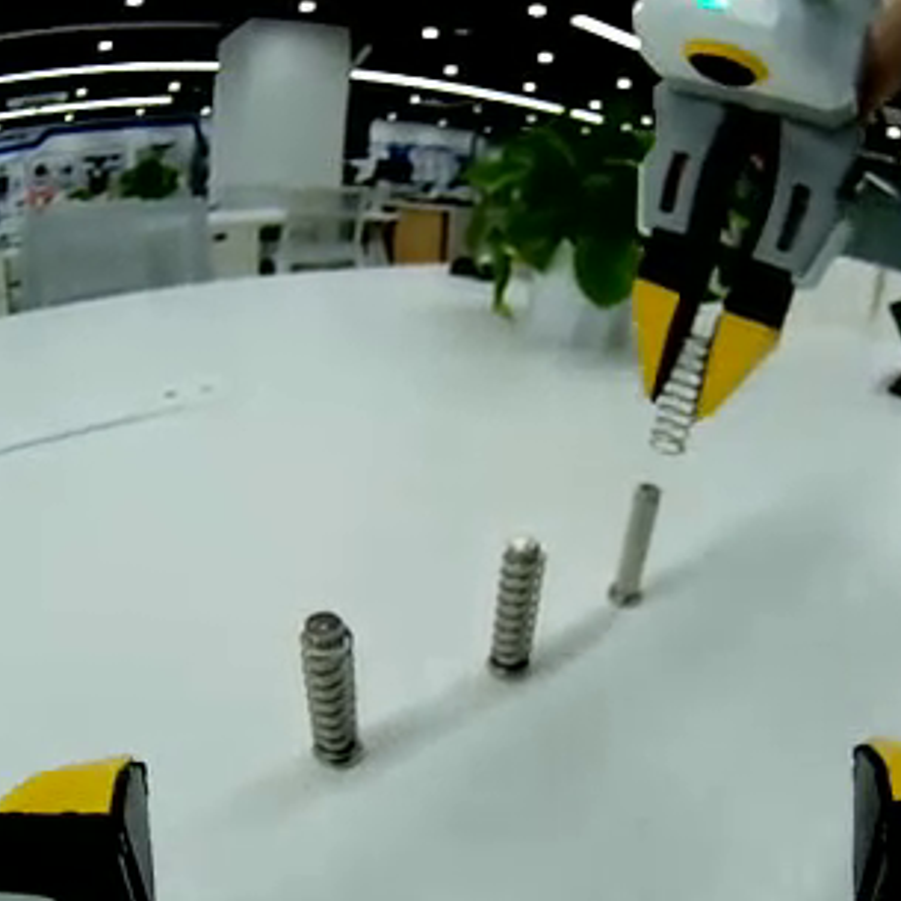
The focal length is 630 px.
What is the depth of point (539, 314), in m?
0.748
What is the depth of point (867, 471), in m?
0.473
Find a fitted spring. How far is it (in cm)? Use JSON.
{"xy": [680, 391], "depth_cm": 24.6}
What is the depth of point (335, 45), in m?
4.446
